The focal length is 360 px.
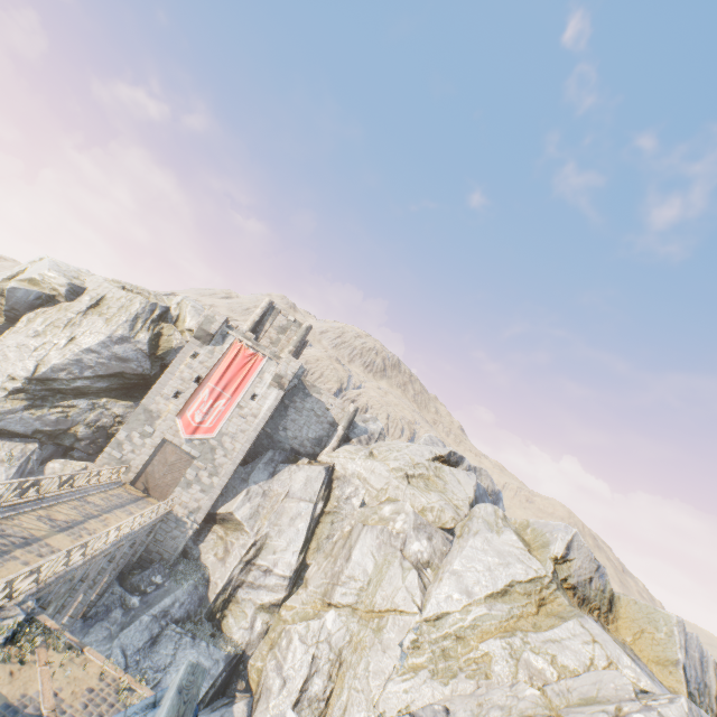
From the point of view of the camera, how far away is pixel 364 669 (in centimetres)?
1798

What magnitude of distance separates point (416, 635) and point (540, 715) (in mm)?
6285

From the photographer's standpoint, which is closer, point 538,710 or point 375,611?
point 538,710

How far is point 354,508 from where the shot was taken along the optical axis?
28.6m

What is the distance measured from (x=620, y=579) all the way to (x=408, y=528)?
5805 centimetres

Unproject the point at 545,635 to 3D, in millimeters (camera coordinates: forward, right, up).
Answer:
(17406, 9057, -13463)

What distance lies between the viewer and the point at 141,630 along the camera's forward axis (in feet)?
69.5

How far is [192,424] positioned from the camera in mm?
28453

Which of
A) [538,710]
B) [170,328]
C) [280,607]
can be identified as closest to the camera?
[538,710]

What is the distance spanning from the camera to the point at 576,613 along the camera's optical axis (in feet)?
59.8

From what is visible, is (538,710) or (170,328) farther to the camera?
(170,328)

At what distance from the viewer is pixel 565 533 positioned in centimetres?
2170

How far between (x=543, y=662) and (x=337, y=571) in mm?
12027

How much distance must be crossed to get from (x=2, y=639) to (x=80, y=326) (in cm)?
2575

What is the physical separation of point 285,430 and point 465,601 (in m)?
19.6

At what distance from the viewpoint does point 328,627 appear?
66.4 feet

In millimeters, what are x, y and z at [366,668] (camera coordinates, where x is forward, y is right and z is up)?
(17984, 422, -15540)

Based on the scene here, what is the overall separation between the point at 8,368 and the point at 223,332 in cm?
1546

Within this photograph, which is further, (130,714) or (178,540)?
(178,540)

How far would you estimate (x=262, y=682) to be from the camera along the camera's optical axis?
1961cm

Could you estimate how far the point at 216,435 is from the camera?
28.9m

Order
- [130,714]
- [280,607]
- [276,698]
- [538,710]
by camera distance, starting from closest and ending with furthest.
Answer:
[130,714] < [538,710] < [276,698] < [280,607]

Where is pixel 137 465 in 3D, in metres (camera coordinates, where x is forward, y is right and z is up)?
(27.22, -16.80, -8.12)
